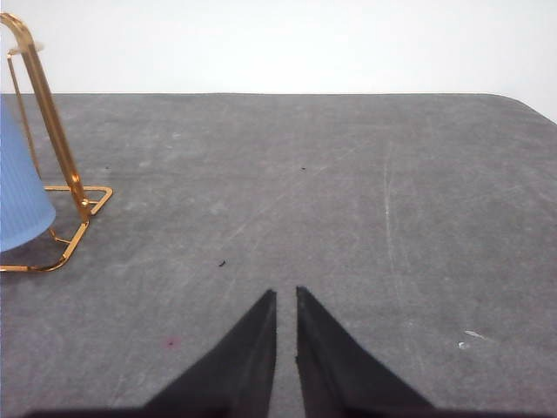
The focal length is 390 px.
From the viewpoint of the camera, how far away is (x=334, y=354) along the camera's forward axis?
8.4 cm

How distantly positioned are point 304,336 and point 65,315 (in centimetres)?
22.9

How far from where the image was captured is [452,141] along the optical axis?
0.518 meters

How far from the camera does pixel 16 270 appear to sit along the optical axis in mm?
302

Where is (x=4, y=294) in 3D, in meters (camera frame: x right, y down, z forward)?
(-0.201, 0.062, 0.281)

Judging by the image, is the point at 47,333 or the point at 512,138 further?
the point at 512,138

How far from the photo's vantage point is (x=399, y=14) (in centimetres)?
62.7

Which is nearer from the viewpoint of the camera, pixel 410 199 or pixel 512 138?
pixel 410 199

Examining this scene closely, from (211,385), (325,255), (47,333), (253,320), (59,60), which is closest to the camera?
(211,385)

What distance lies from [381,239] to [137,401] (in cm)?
21.8

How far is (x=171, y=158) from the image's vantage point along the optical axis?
18.46 inches

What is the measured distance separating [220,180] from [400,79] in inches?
16.47

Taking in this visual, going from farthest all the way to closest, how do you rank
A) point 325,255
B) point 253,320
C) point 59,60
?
point 59,60 → point 325,255 → point 253,320

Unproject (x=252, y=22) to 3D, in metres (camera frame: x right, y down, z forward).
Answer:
(-0.053, -0.296, 0.631)

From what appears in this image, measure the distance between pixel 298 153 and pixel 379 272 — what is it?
0.726 feet

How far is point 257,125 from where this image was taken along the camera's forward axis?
1.835ft

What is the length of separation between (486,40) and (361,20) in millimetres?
210

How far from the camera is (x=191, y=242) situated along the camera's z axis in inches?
13.16

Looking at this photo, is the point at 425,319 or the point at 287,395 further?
the point at 425,319

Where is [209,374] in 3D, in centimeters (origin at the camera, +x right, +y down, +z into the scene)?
(-1.5, 3.2, 7.7)

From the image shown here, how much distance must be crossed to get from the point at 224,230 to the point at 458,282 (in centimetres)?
19.4

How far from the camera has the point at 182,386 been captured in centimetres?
7.3

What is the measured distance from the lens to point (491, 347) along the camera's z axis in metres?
0.248
